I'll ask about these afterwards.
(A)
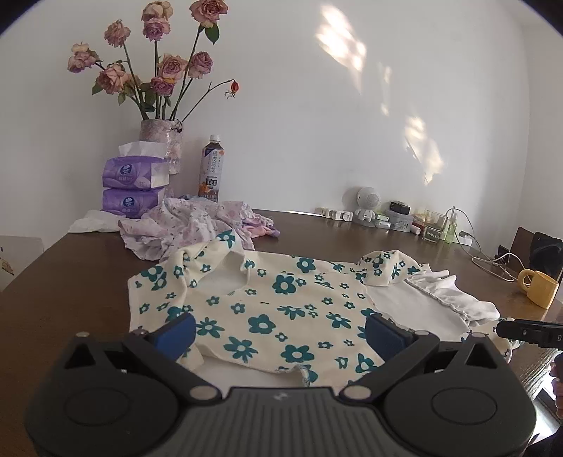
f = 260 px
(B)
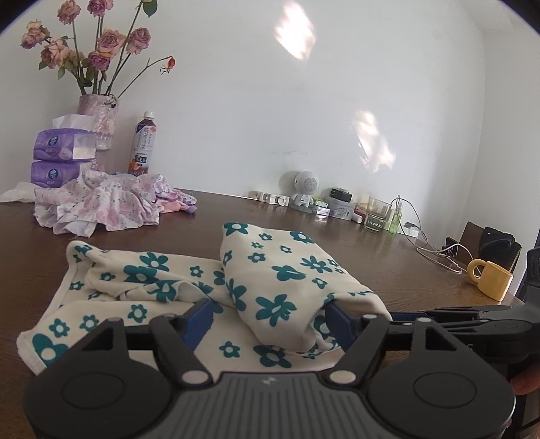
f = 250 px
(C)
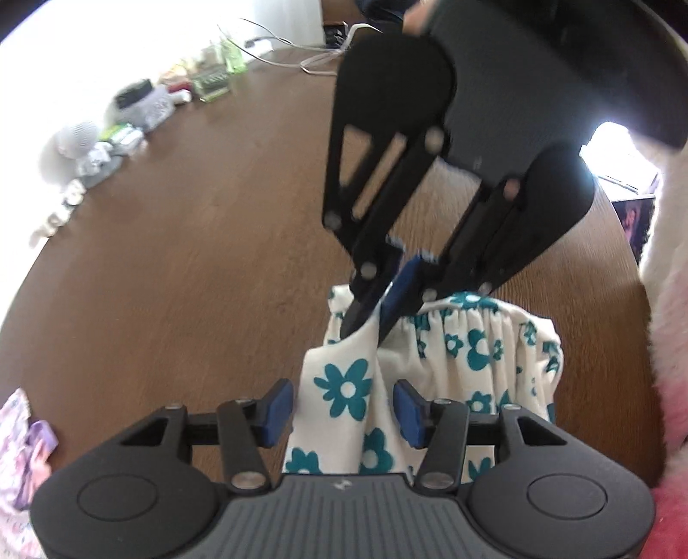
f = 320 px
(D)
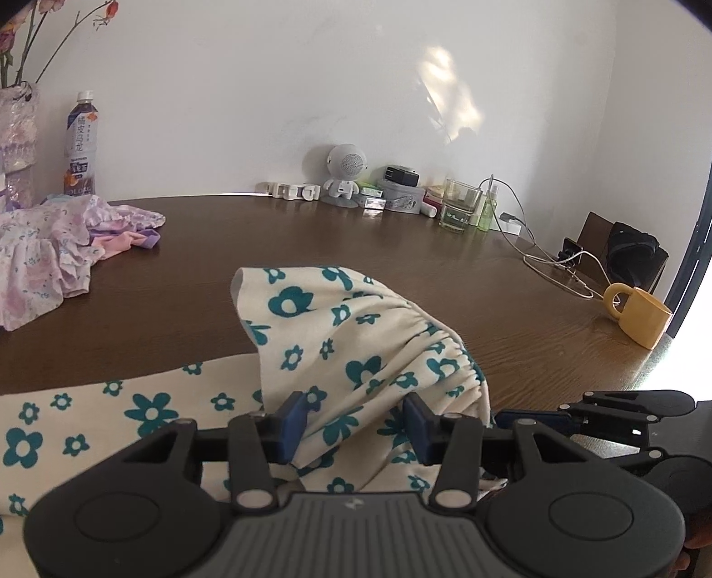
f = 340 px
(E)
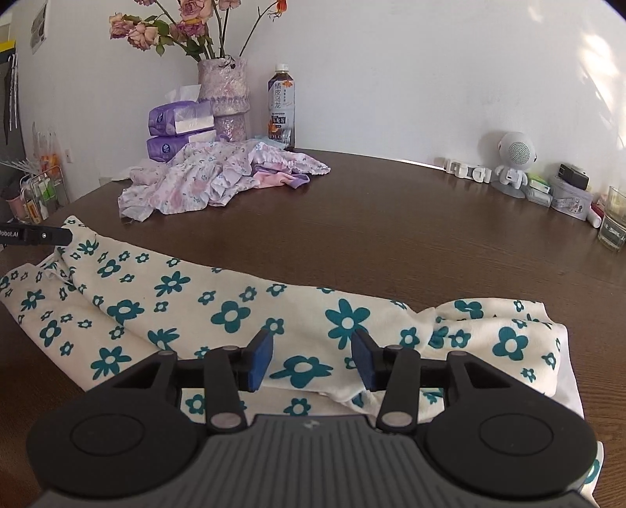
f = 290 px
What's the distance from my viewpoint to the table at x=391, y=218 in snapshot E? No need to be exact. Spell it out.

thirty-six centimetres

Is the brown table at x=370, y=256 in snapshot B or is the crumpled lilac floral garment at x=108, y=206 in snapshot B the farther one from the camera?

the brown table

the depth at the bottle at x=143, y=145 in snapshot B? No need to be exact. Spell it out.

fifty-seven centimetres

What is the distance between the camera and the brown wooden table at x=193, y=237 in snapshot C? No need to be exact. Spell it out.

twenty-six centimetres

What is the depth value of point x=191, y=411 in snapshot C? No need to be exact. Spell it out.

eighteen centimetres

